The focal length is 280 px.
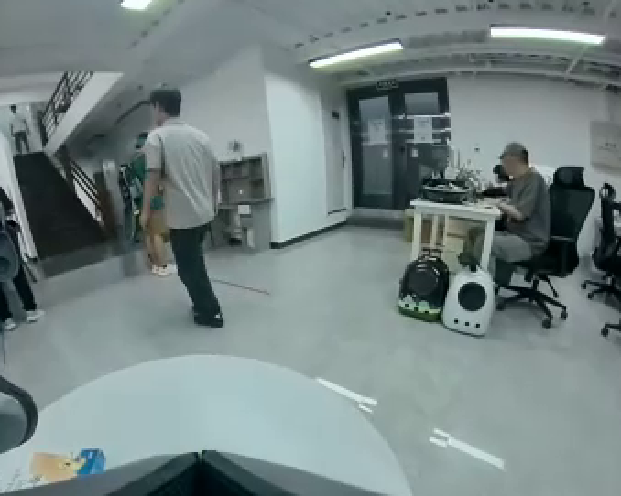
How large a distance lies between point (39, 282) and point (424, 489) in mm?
3380

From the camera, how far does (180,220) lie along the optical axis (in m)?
1.55

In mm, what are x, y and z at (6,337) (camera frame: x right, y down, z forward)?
(-2498, 625, 1309)

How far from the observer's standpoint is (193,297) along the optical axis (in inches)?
65.94

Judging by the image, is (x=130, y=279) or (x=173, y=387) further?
(x=130, y=279)

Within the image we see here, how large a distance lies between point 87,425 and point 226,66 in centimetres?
429.3

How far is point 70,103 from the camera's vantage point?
13.277ft

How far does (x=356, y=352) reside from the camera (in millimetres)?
1523

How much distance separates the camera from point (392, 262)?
3216 millimetres

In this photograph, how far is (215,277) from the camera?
106.79 inches

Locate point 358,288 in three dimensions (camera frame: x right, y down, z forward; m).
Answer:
(0.409, 0.330, 2.449)

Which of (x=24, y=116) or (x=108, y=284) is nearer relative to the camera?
(x=108, y=284)

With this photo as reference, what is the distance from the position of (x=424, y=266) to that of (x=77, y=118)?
535.4 centimetres

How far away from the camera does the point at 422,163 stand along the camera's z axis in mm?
5006

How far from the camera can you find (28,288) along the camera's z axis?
1.59 m

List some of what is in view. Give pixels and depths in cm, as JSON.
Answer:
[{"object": "pack", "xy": [54, 465], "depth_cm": 13.7}]

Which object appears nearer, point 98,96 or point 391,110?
point 98,96

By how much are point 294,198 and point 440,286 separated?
2.52 meters
